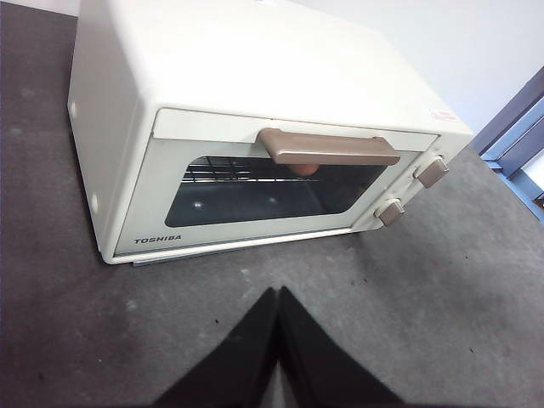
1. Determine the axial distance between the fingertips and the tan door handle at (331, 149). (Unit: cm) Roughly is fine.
18 centimetres.
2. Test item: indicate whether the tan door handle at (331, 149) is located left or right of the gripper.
Right.
